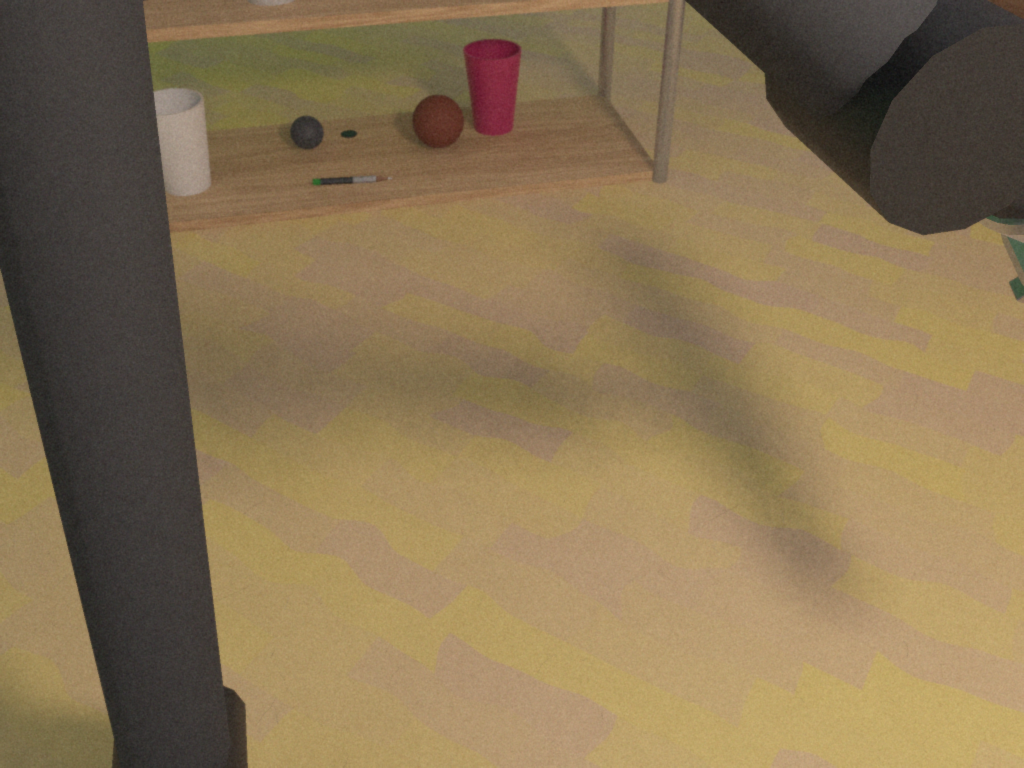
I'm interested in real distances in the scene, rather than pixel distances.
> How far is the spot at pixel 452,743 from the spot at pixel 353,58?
1210 mm
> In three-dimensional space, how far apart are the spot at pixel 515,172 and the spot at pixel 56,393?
967 mm
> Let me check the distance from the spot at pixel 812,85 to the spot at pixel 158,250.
200 mm
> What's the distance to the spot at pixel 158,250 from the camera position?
298 mm
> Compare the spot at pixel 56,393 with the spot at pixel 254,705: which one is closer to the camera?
the spot at pixel 56,393
